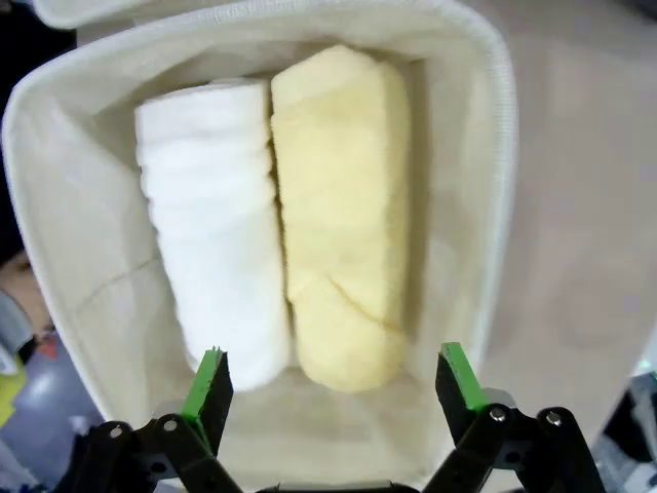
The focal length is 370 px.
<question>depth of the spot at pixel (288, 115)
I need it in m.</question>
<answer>Around 0.191 metres.</answer>
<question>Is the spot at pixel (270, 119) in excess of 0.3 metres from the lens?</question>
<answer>No.</answer>
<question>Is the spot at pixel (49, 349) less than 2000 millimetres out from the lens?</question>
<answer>Yes.</answer>
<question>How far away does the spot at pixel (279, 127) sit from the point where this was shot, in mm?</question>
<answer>Around 198 millimetres.</answer>
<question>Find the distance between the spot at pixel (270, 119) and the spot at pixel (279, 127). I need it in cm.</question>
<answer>Around 1.2 centimetres.</answer>
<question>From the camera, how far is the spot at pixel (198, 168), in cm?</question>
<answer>Around 19.5 centimetres.</answer>
